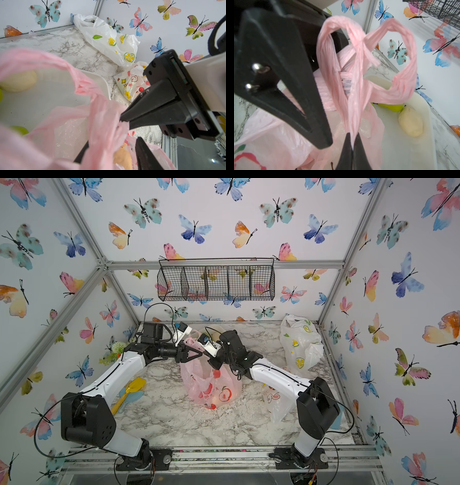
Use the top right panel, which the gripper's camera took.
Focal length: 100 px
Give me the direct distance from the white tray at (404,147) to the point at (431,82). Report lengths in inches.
I get 11.0in.
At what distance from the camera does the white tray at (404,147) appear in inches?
Approximately 11.8in.
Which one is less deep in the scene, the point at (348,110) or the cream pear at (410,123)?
Looks like the point at (348,110).
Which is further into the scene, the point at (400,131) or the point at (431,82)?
The more distant is the point at (431,82).
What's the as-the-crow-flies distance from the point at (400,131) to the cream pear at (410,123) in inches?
Looks like 2.4in.
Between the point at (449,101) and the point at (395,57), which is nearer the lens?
The closer one is the point at (449,101).
